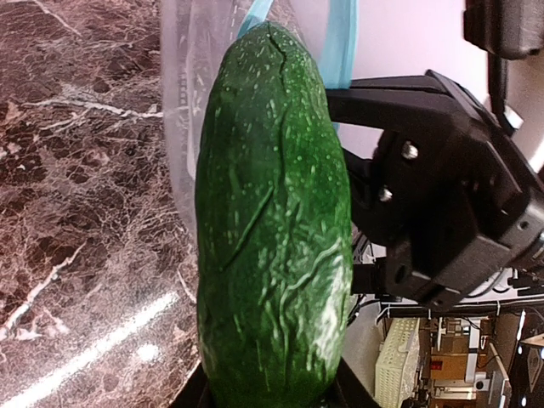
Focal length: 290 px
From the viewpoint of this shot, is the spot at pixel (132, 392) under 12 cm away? no
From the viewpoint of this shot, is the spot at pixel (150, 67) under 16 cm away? no
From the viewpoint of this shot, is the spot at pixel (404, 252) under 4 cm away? no
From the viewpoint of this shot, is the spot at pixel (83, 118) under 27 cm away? yes
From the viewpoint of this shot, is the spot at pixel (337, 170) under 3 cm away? no
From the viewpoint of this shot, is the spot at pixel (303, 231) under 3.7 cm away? no
